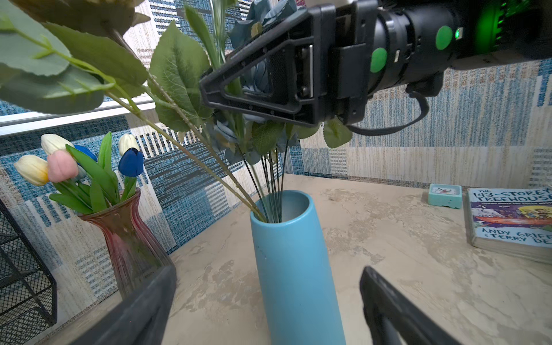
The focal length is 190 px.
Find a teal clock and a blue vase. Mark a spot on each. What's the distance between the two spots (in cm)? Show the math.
Teal clock: at (445, 195), depth ≈ 46.8 cm
Blue vase: at (294, 269), depth ≈ 18.4 cm
Gap across the image ≈ 41.0 cm
Depth gap = 46.8 - 18.4 = 28.4 cm
Straight-line distance = √(gap across the image² + depth gap²) = √(41.0² + 28.4²) = 49.9 cm
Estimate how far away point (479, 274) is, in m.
0.314
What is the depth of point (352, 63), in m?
0.115
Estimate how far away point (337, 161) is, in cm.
78.2
